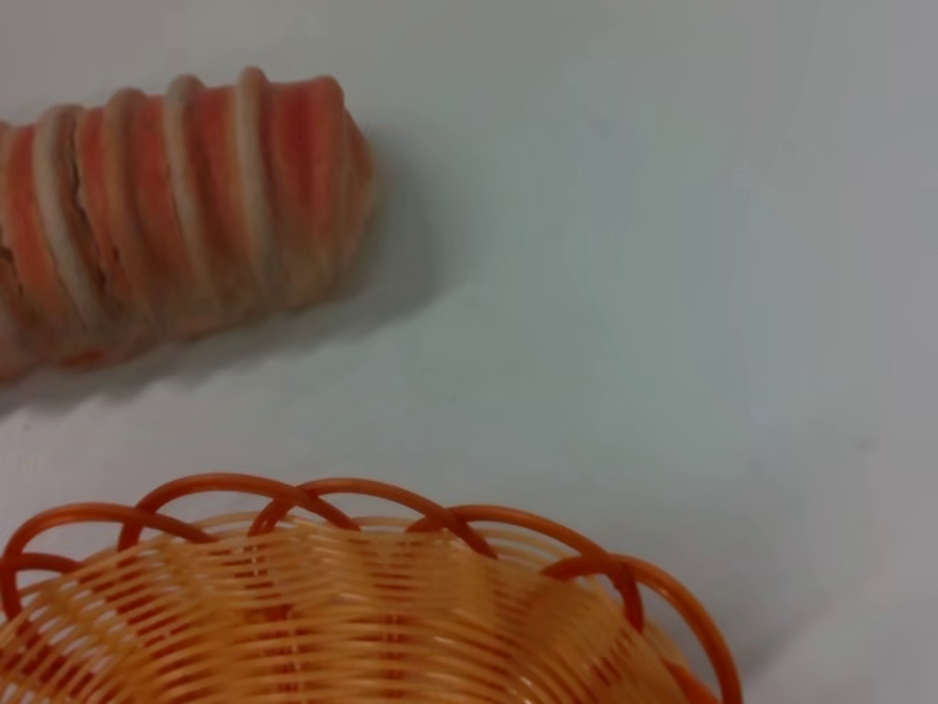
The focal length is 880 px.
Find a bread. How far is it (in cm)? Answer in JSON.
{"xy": [178, 206], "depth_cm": 20.6}
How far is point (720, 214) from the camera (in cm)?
23.7
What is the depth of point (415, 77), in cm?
25.6
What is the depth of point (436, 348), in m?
0.231
